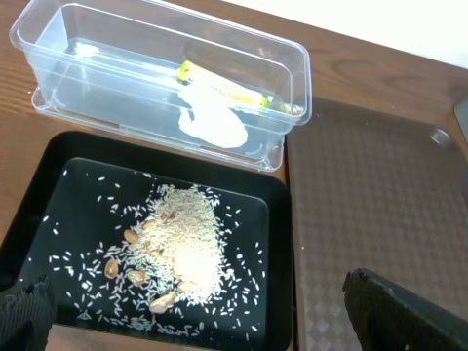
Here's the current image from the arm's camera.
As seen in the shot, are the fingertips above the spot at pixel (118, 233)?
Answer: nope
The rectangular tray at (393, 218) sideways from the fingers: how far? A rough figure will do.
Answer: right 10 inches
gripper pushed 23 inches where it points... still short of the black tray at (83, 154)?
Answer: nope
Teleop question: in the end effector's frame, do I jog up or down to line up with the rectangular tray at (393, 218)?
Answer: down
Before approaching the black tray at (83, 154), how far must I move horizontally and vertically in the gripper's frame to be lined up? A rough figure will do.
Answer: left 5 inches, then down 3 inches
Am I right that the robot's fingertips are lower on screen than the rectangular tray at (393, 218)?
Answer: yep
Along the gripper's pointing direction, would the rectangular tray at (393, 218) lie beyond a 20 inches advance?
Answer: nope
